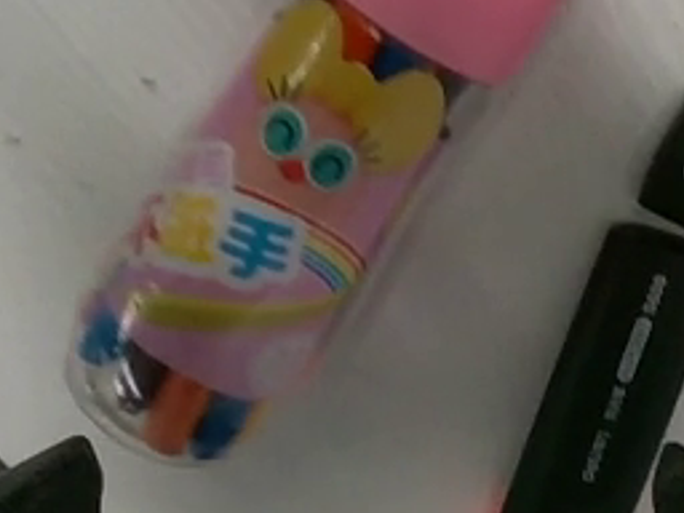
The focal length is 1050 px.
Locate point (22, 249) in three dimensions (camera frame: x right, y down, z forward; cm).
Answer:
(-7.2, -0.1, 24.2)

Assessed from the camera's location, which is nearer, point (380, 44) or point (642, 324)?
point (380, 44)

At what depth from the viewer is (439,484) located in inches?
9.44

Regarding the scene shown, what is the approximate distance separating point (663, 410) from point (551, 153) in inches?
2.24

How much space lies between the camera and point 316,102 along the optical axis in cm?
17.0

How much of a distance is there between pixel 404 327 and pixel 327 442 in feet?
0.120

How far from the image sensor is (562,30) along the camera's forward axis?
0.195m

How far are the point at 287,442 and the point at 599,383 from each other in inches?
3.05

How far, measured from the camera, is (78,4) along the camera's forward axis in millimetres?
217

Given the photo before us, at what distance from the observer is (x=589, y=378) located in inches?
8.16

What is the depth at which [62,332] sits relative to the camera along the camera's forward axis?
249mm

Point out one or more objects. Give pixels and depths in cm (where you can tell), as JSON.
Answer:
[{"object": "pink clear tube", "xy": [337, 116]}, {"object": "orange-capped marker", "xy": [602, 439], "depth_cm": 21.0}]

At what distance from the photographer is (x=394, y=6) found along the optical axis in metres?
0.161

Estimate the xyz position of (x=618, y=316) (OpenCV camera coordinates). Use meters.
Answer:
(0.054, 0.012, 0.202)

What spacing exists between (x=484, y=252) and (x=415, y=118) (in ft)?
0.174

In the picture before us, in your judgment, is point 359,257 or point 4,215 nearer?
point 359,257

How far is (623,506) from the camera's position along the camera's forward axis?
0.708 ft

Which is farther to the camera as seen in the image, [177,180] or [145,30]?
[145,30]
